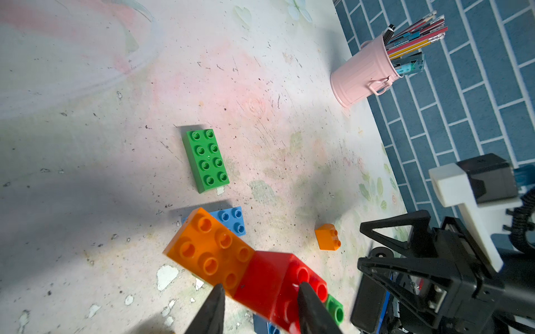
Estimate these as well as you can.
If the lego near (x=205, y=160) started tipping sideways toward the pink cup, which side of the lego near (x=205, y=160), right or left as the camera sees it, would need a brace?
Right
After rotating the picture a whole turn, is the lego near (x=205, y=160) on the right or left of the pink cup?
Left
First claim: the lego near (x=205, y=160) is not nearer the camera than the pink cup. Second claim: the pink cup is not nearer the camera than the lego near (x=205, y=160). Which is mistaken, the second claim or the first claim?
The first claim
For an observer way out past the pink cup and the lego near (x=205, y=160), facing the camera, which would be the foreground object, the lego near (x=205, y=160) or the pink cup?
The pink cup
